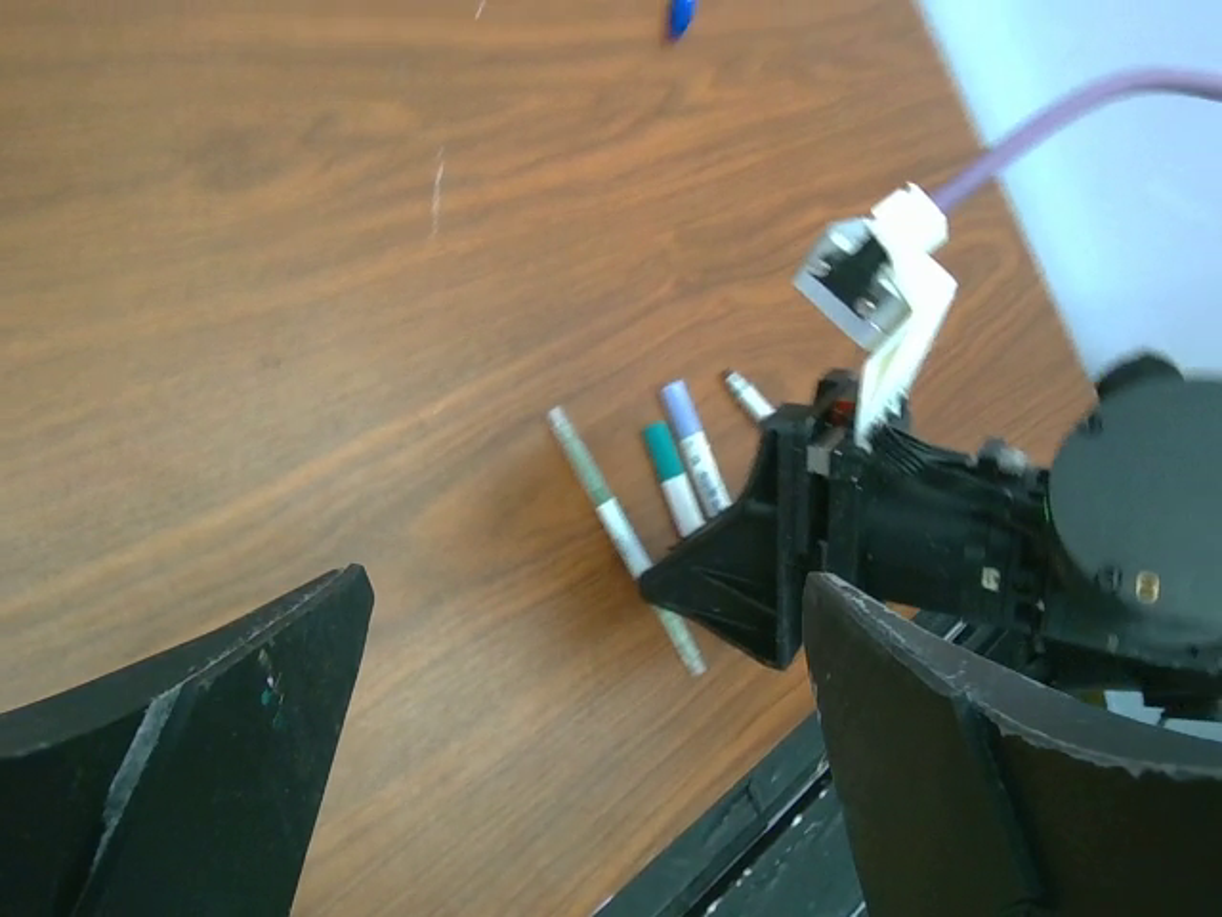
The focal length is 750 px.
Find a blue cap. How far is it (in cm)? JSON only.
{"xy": [676, 400], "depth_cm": 40.6}
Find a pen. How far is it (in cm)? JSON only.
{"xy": [608, 511], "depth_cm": 37.1}
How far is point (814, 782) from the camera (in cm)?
41.6
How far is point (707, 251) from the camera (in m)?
0.453
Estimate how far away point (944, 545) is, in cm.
24.6
